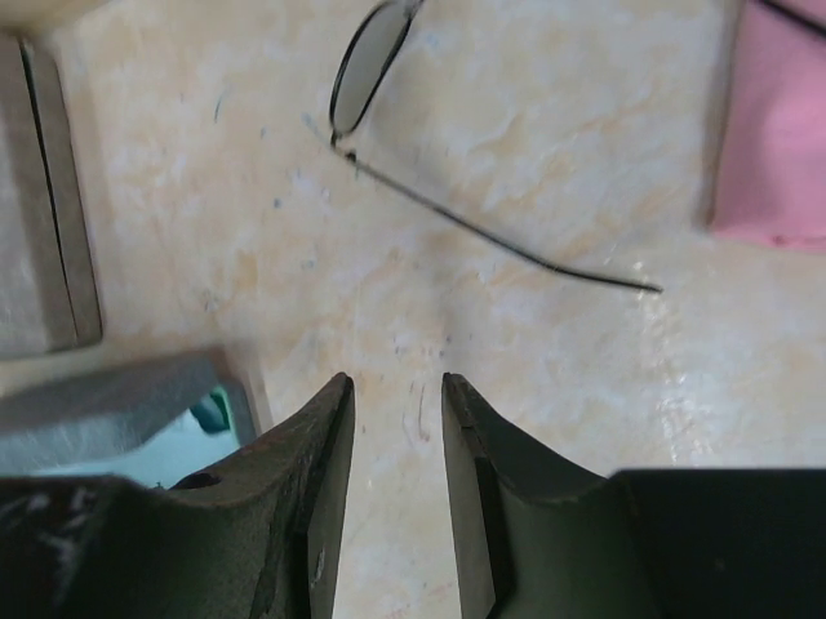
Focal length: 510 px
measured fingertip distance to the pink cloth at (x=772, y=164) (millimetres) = 149
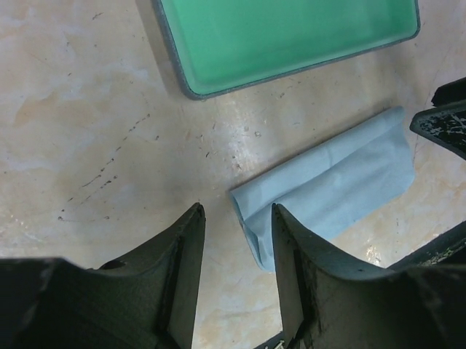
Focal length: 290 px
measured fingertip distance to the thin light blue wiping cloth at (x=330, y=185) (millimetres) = 75
